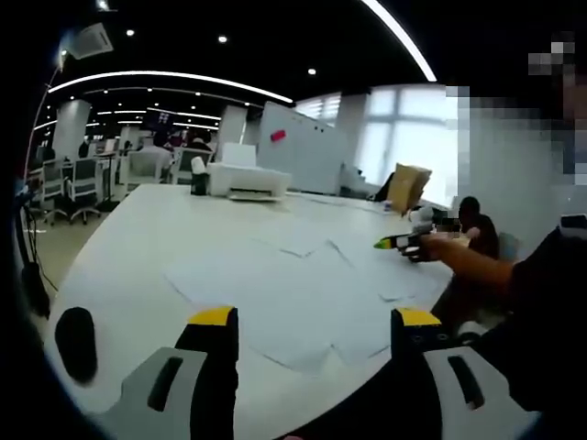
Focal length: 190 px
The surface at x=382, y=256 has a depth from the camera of 52.7 centimetres.
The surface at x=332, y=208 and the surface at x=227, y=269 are 85.4 centimetres apart.
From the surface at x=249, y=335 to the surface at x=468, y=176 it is 261.9 centimetres.
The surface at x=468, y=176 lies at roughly 173.8 centimetres from the camera.
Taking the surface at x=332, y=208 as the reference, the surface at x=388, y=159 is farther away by 153.0 centimetres.
